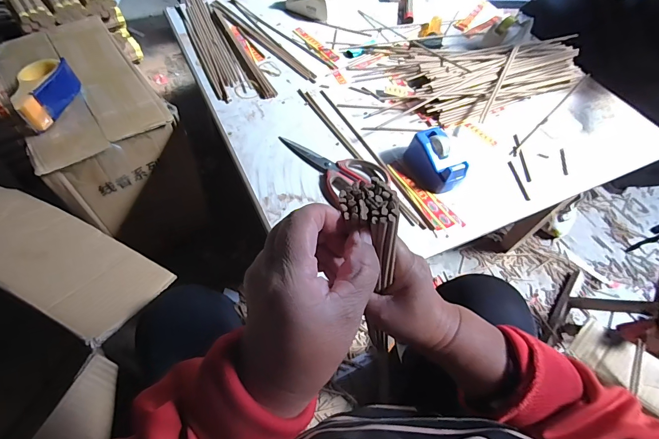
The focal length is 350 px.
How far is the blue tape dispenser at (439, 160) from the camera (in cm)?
58.0
